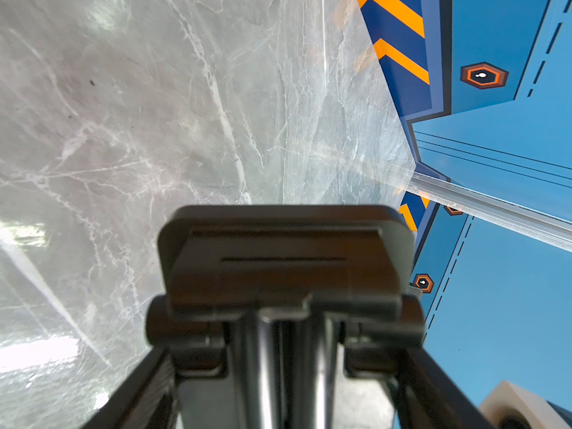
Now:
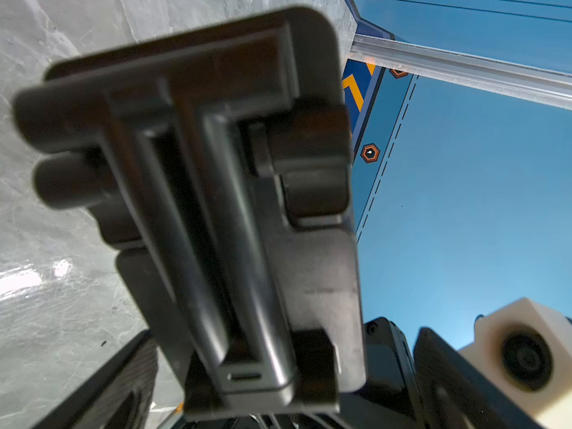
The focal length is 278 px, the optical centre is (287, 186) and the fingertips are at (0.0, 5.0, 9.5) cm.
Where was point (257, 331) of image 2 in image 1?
out of view
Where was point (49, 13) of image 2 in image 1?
[247, 182]
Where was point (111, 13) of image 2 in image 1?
[276, 178]
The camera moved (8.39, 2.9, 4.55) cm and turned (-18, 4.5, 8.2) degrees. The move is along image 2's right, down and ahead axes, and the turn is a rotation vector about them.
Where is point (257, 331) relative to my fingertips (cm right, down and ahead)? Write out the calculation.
In image 1: out of view, so can't triangulate
Depth by eye ≈ 6.8 cm
Right of the camera ≈ -0.7 cm
Down from the camera ≈ 3.3 cm
From the fingertips = (right, down, depth) - fingertips = (-0.7, 3.3, 6.8) - (0.0, 5.0, 9.5) = (-0.7, -1.7, -2.7) cm
Between the fingers? no
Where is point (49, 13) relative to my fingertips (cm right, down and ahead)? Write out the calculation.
In image 1: (247, 182)
Lens distortion: small
With the camera's turn undone = (247, 182) rotated by (18, -4.5, -8.2) degrees = (215, 99)
Shift in x = 215 - 49 = 166 px
Pixels from centre = 215 - 287 = -72 px
Depth = (focal length · move right - pixels from centre · move ahead) / shift = (278 · 8.39 - (-72) · 4.55) / 166 = (2332.42 - (-327.6)) / 166 = 2660.02 / 166 = 16.0 cm
Right of the camera ≈ -13.7 cm
Down from the camera ≈ -9.3 cm
From the fingertips = (right, down, depth) - fingertips = (-13.7, -9.3, 16.0) - (0.0, 5.0, 9.5) = (-13.7, -14.3, 6.5) cm
Between the fingers? no
